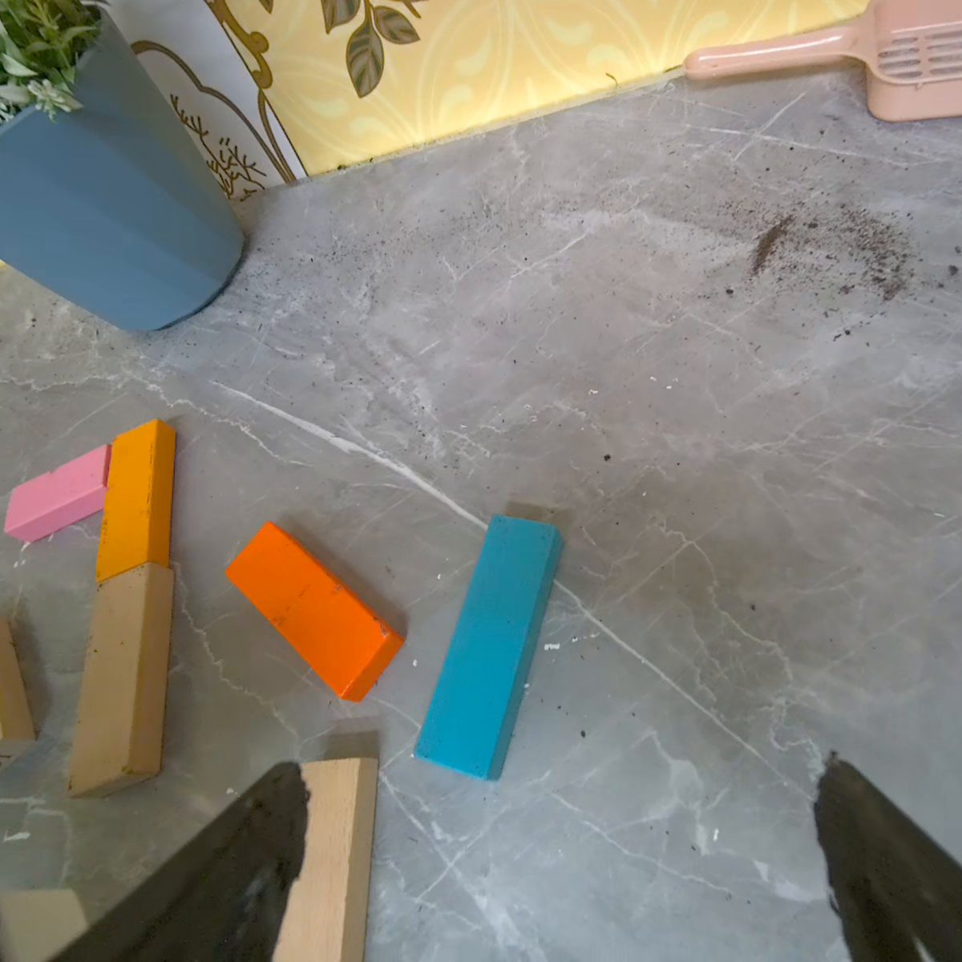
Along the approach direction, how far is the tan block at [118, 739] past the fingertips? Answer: The tan block at [118, 739] is 9 cm ahead.
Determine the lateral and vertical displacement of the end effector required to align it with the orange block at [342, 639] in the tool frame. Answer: Aligning the claw with the orange block at [342, 639] in the gripper's own frame takes 9 cm to the left and 6 cm down.
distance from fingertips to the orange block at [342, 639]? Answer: About 15 cm.
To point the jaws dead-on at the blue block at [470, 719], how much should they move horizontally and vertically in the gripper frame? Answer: In the gripper's frame, pointing the fingers straight at the blue block at [470, 719] calls for a shift of 3 cm to the left and 7 cm down.
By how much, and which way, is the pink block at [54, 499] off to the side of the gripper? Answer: From here, 27 cm to the left.
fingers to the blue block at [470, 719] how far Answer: Close to 11 cm.
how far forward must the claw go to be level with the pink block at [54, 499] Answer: Close to 20 cm.
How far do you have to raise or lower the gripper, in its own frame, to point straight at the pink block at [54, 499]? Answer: The up/down move of the end effector in its own frame that lines it up with the pink block at [54, 499] is 5 cm down.
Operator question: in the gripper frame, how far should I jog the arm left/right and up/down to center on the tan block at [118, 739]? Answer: To line the gripper up with the tan block at [118, 739] in its own frame, it should move 18 cm to the left and 10 cm down.
